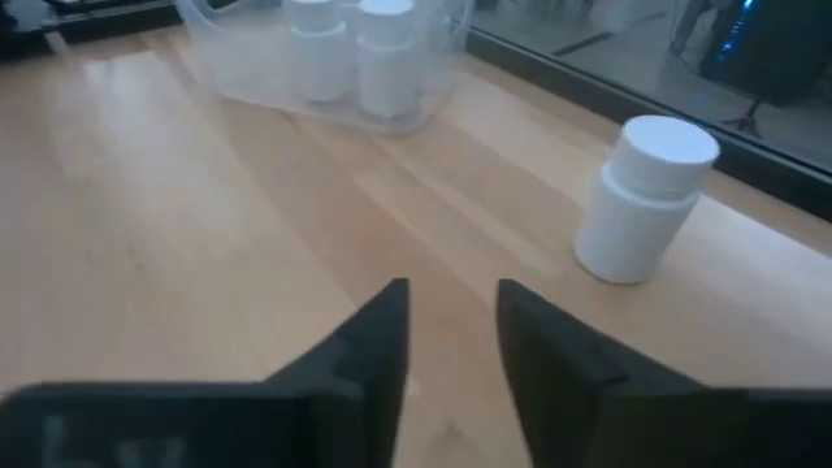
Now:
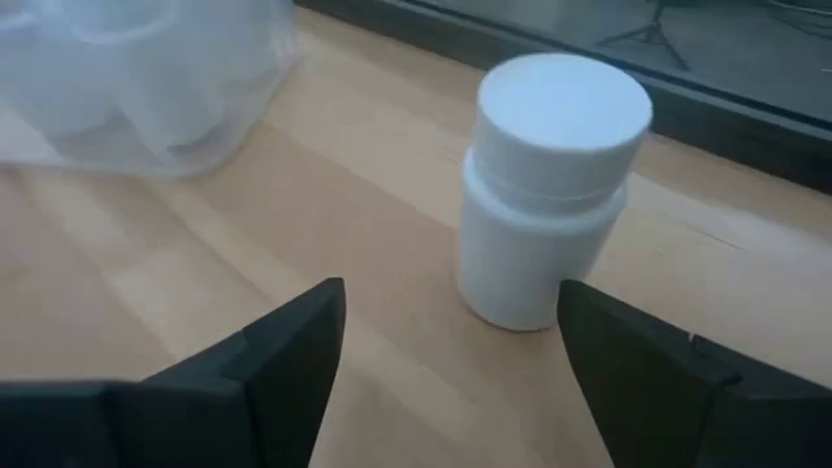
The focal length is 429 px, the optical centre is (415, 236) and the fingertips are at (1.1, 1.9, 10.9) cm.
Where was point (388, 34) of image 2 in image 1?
[528, 79]
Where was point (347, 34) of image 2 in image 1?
[495, 74]
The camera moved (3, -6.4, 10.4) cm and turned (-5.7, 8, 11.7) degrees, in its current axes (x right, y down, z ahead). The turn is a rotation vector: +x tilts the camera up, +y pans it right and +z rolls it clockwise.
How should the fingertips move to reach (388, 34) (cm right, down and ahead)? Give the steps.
Match in image 1: (528, 79)
Lens distortion: small
Without the rotation = (528, 79) rotated by (5.7, -8, -11.7) degrees = (431, 19)
Shift in x = 431 - 388 = 43 px
Pixels from centre = 431 - 415 = 16 px
Depth = (focal length × move right - pixels from centre × move ahead) / shift = (429 × 3 - 16 × 10.4) / 43 = (1287 - 166.4) / 43 = 1120.6 / 43 = 26.1 cm
Right of the camera ≈ -1.7 cm
Down from the camera ≈ -12.4 cm
From the fingertips = (right, down, depth) - fingertips = (-1.7, -12.4, 26.1) - (1.1, 1.9, 10.9) = (-2.8, -14.3, 15.2) cm
Between the fingers? no
